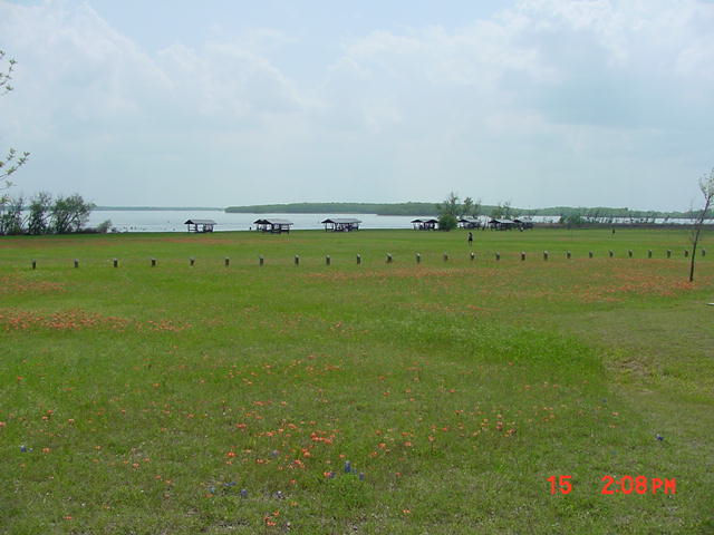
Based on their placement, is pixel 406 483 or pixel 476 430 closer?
pixel 406 483

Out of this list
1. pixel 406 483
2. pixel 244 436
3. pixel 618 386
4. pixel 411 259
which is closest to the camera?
pixel 406 483

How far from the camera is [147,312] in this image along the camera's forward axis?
65.7 feet

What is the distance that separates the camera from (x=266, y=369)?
12.7 meters

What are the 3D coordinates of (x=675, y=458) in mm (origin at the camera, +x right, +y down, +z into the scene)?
(4597, 2761, 8156)

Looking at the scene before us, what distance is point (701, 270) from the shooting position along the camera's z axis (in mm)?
36656

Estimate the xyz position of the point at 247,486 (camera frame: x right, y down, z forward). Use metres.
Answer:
(-1.39, 2.76, 7.12)

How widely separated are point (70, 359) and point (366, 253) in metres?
38.5

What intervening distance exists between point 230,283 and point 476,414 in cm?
2078

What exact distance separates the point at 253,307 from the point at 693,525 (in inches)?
673

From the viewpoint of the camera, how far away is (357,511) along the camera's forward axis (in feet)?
21.6

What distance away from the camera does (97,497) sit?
6.76 meters

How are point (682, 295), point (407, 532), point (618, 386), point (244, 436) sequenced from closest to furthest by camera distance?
point (407, 532), point (244, 436), point (618, 386), point (682, 295)

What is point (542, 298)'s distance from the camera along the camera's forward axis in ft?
81.5

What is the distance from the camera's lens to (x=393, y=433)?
8.98 m

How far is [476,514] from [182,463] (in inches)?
157

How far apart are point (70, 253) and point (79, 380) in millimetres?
45122

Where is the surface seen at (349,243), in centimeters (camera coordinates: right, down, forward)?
(-89, -295, 6950)

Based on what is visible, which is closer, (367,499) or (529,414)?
(367,499)

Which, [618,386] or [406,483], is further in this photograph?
[618,386]

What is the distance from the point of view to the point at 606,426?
9.58 m

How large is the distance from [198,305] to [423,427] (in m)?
14.4

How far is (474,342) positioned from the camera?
15773 millimetres
